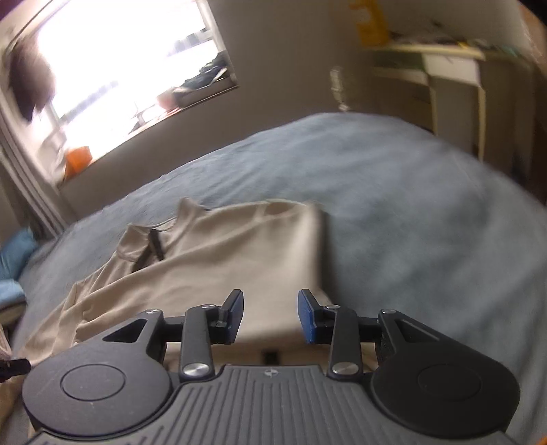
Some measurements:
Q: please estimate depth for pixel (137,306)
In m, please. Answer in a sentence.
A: From the lens, pixel (137,306) is about 0.290 metres away.
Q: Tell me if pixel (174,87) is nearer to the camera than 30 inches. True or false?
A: False.
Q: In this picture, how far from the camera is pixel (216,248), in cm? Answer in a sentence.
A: The camera sees pixel (216,248) at a depth of 32.2 centimetres.
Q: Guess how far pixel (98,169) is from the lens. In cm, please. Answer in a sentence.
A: From where the picture was taken, pixel (98,169) is about 126.4 centimetres away.
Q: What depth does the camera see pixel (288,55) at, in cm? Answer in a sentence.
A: Looking through the camera, pixel (288,55) is about 108.1 centimetres away.
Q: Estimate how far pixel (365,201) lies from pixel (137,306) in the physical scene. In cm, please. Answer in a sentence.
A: Taking depth into account, pixel (137,306) and pixel (365,201) are 33.2 centimetres apart.
